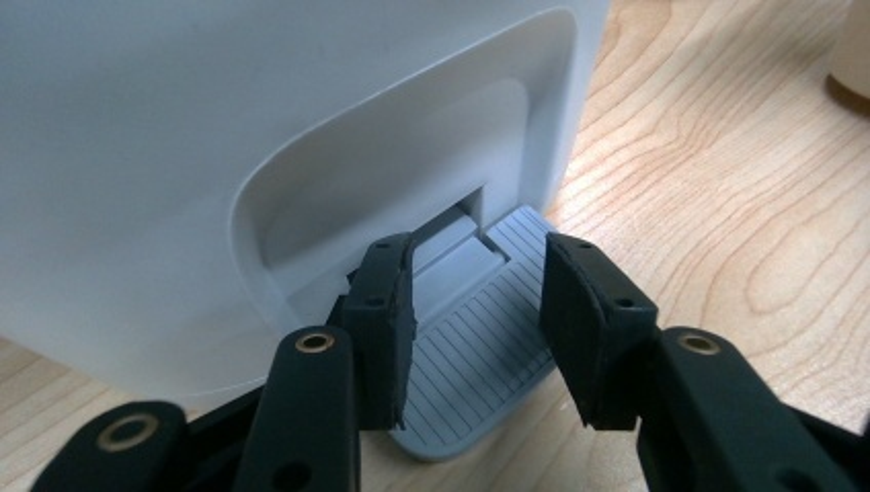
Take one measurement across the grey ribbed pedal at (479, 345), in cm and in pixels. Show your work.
Actual span: about 5.2 cm
Edges: (466, 448), (495, 227)
Apparent span = sqrt((495 - 466)^2 + (448 - 227)^2) = 223 px
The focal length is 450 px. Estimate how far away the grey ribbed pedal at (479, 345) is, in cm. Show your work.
Distance = focal length * actual span / apparent span = 450 * 5.2 / 223 = 10.5 cm
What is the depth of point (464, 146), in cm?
9.8
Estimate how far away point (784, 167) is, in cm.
15.1
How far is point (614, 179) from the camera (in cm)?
15.3
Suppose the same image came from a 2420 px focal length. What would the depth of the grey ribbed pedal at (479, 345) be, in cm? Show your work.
Distance = focal length * actual span / apparent span = 2420 * 5.2 / 223 = 56.4 cm
